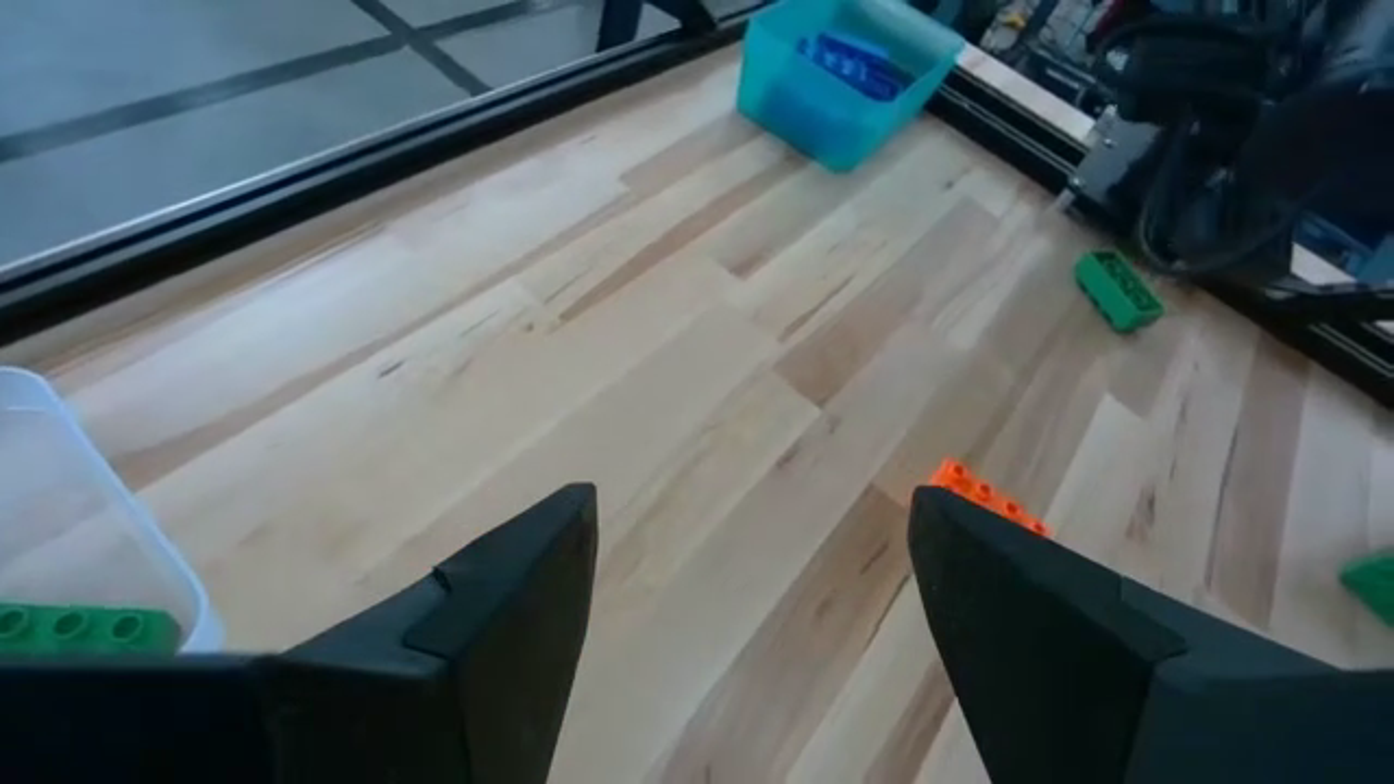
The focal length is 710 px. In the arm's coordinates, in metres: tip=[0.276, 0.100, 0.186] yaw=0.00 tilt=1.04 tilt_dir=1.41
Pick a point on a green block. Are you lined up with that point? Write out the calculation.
Green block: at (88, 628)
Spot straight below the gripper: (594, 776)
Error right in the picture ≈ -0.172 m
Error up in the picture ≈ 0.030 m
Picture right, in the arm's axes = (cos(yaw), sin(yaw)) = (cos(0.00), sin(0.00)) = (1.000, 0.000)
Picture up, in the arm's axes = (-sin(yaw), cos(yaw)) = (0.000, 1.000)
Move = error right · picture right + error up · picture up = -0.172 · (1.000, 0.000) + 0.030 · (0.000, 1.000) = (-0.172, 0.030) m
Target = tip + move = (0.276, 0.100) + (-0.172, 0.030) = (0.104, 0.130) m
Distance to move = √((-0.172)² + 0.030²) = 0.175 m
Lined up (within 0.02 m)? 0.175 ≥ 0.02, so no
